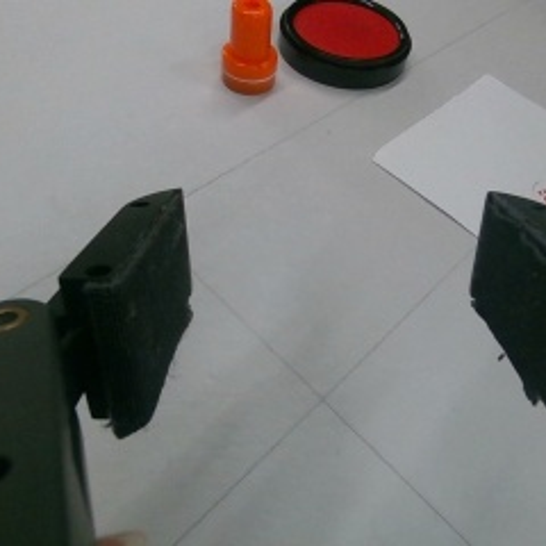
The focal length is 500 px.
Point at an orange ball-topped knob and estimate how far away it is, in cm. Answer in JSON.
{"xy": [249, 51], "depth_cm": 21.9}
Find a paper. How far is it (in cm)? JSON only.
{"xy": [492, 144], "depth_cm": 23.4}
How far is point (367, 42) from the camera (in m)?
0.248
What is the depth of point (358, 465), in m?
0.142
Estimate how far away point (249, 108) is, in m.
0.225
